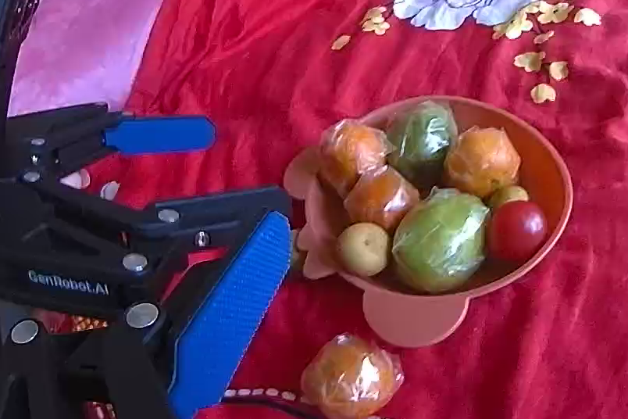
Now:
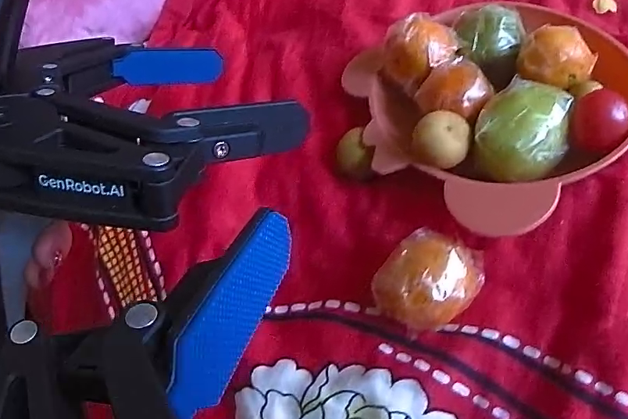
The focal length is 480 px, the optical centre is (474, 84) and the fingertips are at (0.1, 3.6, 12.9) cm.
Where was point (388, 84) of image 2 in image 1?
[325, 186]
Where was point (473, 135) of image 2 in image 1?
[391, 248]
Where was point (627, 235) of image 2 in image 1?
[535, 345]
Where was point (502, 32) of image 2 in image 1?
[430, 135]
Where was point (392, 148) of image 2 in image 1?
[322, 254]
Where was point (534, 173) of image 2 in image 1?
[448, 285]
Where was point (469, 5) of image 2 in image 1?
[409, 98]
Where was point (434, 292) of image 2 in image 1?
[350, 394]
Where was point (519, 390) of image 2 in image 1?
out of view
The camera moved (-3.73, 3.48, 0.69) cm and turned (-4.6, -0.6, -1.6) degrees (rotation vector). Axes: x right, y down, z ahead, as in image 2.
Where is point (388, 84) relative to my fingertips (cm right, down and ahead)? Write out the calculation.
Same point in image 1: (325, 186)
Lens distortion: too large to triangulate
Depth by eye: about 26.3 cm
Right of the camera = (x - centre x) * depth / focal length = (388 - 474) * 26.3 / 480 = -4.7 cm
Down from the camera = (y - centre y) * depth / focal length = (84 - 84) * 26.3 / 480 = 0.0 cm
Offset = (right, down, depth) - fingertips = (-4.7, 0.0, 26.3) - (0.1, 3.6, 12.9) = (-4.8, -3.6, 13.4) cm
If I closed now, would that point be between the fingertips? no
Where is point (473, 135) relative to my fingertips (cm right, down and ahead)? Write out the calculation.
Same point in image 1: (391, 248)
Lens distortion: small
Without the rotation = (391, 248) rotated by (4.6, 0.6, 1.6) degrees = (394, 204)
Disparity in x = 394 - 473 = -79 px
Pixels from centre = 394 - 474 = -80 px
Depth = (focal length * move right - pixels from centre * move ahead) / disparity = (480 * (-3.73) - (-80) * 0.69) / (-79) = (-1790.4 - (-55.2)) / (-79) = -1735.2 / (-79) = 22.0 cm
Right of the camera = (x - centre x) * depth / focal length = (473 - 474) * 22.0 / 480 = 0.0 cm
Down from the camera = (y - centre y) * depth / focal length = (135 - 84) * 22.0 / 480 = 2.3 cm
Offset = (right, down, depth) - fingertips = (0.0, 2.3, 22.0) - (0.1, 3.6, 12.9) = (-0.1, -1.3, 9.1) cm
If I closed now, would that point be between the fingertips? no
